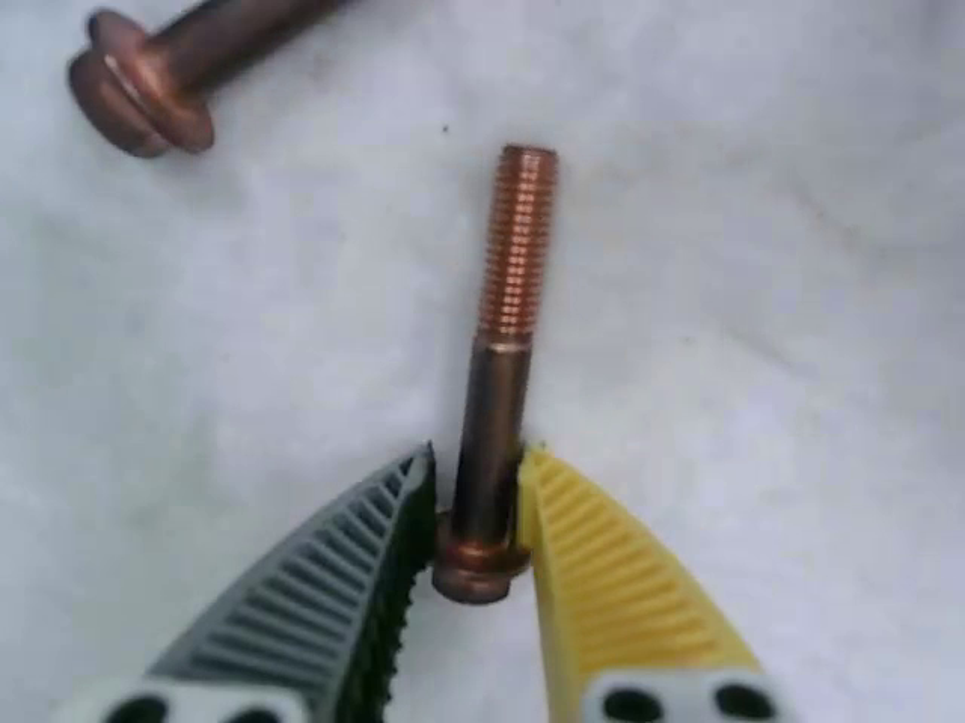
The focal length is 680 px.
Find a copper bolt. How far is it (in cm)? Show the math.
Position in the image: (499, 362)
Opposite edges: (476, 603), (524, 146)
Size in the image = sqrt((524 - 476)^2 + (603 - 146)^2) = 460 px
Real size: about 7.2 cm
Depth = focal length * real size / size in the image = 680 * 7.2 / 460 = 10.6 cm
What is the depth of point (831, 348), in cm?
10.9
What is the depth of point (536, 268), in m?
0.102
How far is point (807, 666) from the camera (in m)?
0.135
